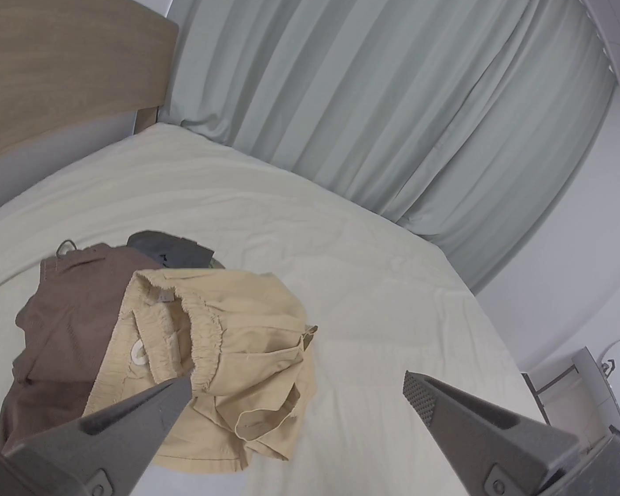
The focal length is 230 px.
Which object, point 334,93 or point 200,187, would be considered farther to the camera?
point 334,93

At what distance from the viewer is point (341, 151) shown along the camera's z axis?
3.862 feet

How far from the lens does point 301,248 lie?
2.075ft

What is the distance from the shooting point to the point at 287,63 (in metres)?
0.894

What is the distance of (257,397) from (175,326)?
0.118m

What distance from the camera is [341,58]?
89.2cm

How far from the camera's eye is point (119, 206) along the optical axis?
1.276ft

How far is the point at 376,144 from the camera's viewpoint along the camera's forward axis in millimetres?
1151

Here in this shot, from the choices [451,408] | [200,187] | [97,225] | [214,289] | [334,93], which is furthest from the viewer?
[334,93]

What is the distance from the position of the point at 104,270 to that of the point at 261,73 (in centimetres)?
106.0

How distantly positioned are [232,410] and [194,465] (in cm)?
7.8

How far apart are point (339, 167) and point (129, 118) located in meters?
1.042

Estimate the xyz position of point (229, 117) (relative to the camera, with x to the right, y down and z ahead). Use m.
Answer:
(-0.385, -0.654, 1.011)

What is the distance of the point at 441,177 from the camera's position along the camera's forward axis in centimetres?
132.0

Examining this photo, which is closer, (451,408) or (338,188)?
(451,408)

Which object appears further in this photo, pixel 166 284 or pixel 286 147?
pixel 286 147

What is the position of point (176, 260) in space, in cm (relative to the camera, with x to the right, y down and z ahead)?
(-20.9, 1.7, 32.3)

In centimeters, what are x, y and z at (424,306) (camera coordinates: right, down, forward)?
(40.5, 19.9, 74.5)

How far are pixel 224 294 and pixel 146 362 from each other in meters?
0.118

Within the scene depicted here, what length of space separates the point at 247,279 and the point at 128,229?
0.268 m

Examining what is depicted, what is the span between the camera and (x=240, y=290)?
290 mm

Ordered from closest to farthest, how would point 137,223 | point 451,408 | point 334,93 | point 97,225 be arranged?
point 451,408 < point 97,225 < point 137,223 < point 334,93

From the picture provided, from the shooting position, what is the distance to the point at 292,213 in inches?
30.77
